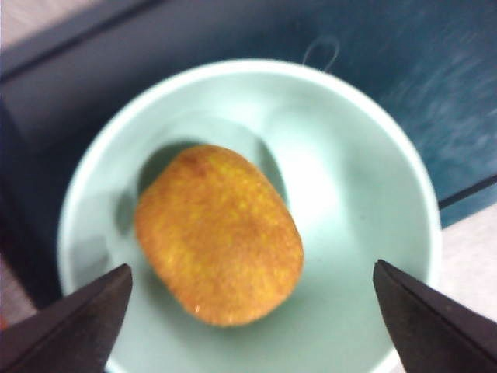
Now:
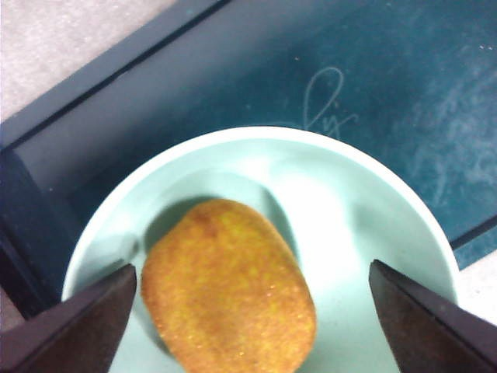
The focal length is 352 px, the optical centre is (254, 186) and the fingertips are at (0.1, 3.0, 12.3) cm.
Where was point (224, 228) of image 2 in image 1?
[212, 167]
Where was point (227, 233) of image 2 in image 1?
[215, 171]
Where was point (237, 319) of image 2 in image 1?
[231, 250]
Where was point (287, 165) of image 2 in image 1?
[280, 111]
